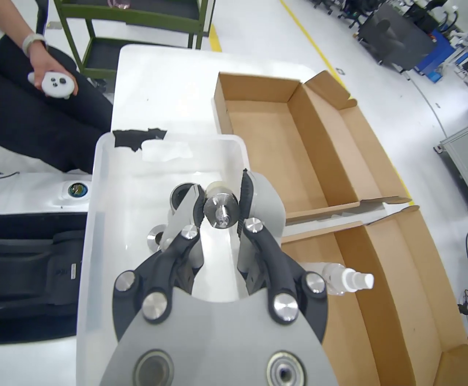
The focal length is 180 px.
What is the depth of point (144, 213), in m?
0.287
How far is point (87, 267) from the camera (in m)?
0.165
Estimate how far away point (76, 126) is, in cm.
47.0
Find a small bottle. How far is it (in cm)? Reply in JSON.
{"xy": [342, 279], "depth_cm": 19.3}
